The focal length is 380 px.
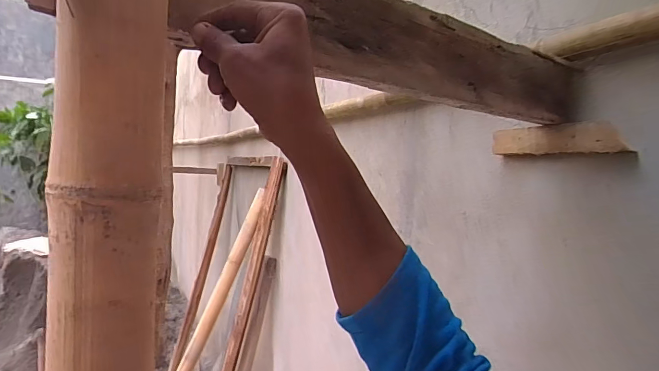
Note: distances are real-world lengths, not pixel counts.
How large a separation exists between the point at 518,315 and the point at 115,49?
84.8 cm

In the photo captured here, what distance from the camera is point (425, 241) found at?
1005 millimetres

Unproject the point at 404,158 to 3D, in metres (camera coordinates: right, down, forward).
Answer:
(0.215, -0.077, 1.086)

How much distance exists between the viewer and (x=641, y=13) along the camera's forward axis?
1.854ft

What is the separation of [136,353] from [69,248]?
3.67 inches

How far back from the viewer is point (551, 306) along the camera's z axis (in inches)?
29.63

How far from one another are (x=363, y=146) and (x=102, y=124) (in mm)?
1037

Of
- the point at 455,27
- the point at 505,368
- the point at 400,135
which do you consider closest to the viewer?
the point at 455,27

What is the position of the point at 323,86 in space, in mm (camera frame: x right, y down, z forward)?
(-26, -389, 1488)

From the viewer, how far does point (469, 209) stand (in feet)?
2.871

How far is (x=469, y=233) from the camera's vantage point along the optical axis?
34.57 inches

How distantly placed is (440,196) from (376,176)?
0.895 feet

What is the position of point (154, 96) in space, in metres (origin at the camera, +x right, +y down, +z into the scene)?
(-0.133, -0.068, 0.288)

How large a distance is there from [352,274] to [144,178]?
17.6 cm

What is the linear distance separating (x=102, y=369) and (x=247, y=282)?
150.5cm

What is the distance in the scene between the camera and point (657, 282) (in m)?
0.637

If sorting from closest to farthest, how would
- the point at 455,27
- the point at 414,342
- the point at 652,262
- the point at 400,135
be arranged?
1. the point at 414,342
2. the point at 455,27
3. the point at 652,262
4. the point at 400,135

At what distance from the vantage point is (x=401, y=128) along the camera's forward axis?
110.3 cm

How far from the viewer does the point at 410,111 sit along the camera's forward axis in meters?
1.065

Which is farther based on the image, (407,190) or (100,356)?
(407,190)

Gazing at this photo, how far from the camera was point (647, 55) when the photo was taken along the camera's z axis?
592mm

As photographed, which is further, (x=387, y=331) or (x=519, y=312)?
(x=519, y=312)

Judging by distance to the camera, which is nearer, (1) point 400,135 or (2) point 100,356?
(2) point 100,356
